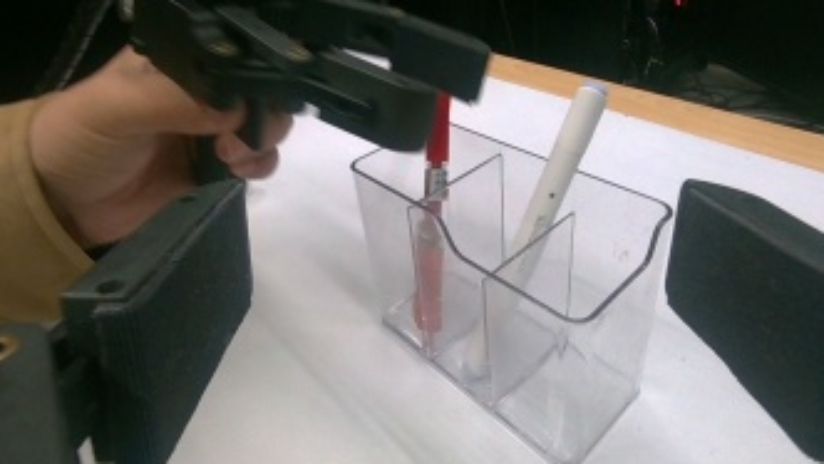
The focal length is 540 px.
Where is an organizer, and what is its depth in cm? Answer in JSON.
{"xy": [534, 336], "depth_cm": 19.4}
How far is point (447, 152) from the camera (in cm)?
27.4
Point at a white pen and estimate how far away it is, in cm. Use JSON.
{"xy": [589, 98], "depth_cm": 21.0}
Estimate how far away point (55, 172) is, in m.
0.22
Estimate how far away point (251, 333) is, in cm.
30.4
